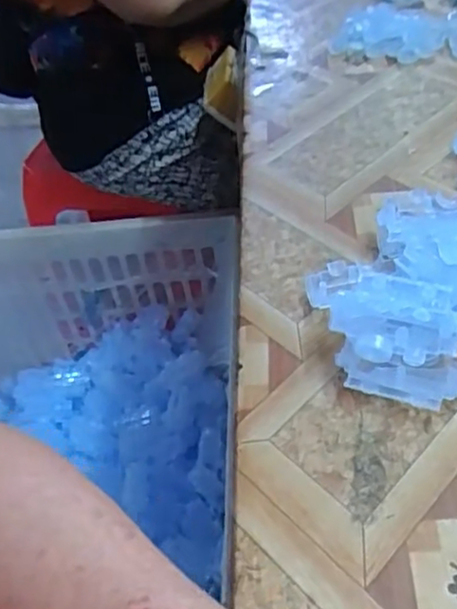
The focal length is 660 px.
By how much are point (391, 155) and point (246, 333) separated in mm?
209

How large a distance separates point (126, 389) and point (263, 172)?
60.4 cm

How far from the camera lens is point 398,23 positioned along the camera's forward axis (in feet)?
2.095

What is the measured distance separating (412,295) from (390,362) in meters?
0.038

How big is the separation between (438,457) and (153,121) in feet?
2.199

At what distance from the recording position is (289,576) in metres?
0.292

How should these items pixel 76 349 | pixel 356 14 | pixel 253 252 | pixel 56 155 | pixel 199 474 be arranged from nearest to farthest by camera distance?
1. pixel 253 252
2. pixel 356 14
3. pixel 199 474
4. pixel 56 155
5. pixel 76 349

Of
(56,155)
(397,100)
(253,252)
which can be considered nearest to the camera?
(253,252)

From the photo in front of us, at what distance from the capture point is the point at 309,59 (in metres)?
0.642

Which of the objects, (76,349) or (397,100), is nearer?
(397,100)

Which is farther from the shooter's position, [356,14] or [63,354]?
[63,354]

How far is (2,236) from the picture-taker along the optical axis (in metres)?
1.021

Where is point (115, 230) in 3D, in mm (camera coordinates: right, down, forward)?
(-166, -109, 988)

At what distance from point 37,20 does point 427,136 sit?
0.561m

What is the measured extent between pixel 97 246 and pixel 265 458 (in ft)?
2.384

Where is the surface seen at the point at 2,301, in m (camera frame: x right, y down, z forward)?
(-0.374, -0.005, 1.122)

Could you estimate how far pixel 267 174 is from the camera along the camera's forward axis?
0.514m

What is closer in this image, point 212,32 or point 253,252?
point 253,252

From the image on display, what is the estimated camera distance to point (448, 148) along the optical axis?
0.500 m

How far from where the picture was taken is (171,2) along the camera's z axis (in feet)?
2.414

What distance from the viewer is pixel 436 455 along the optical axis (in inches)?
12.80

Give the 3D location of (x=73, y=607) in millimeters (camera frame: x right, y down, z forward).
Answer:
(-53, 104, 230)

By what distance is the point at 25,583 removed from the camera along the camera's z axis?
242 millimetres
